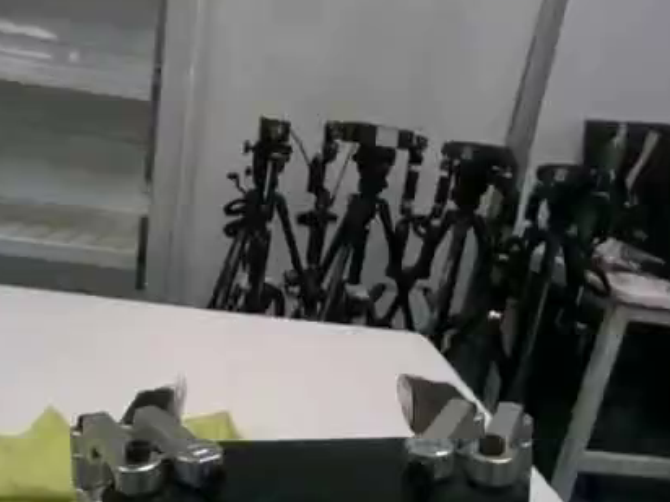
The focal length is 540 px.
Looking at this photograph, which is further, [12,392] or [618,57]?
[618,57]

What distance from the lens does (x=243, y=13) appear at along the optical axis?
1634 mm

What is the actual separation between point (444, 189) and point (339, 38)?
58.2cm

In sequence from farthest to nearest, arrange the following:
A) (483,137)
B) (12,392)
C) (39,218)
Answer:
(483,137) > (39,218) > (12,392)

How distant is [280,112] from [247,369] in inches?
50.11

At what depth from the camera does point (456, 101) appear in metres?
1.838

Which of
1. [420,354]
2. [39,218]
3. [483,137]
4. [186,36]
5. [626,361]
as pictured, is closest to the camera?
[420,354]

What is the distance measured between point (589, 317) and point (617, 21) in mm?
1048

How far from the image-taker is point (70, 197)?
1.471 m

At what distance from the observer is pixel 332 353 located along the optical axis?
2.199ft

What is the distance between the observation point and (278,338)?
685 mm

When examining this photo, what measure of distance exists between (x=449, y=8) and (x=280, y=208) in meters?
0.918

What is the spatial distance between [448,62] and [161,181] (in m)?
1.118

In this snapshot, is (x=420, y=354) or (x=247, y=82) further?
(x=247, y=82)

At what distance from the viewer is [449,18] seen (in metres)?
1.773

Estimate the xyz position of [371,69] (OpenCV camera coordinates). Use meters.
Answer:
(0.110, -0.575, 1.757)

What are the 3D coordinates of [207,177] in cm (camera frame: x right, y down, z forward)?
(-41.0, -23.2, 170.2)

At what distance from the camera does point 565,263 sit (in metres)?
1.440

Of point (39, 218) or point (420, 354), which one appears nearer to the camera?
point (420, 354)

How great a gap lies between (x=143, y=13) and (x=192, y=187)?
20.07 inches

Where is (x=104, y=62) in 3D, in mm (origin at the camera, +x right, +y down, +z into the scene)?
(-637, -520, 1455)

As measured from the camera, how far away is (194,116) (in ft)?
5.439

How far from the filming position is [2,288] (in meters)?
0.673
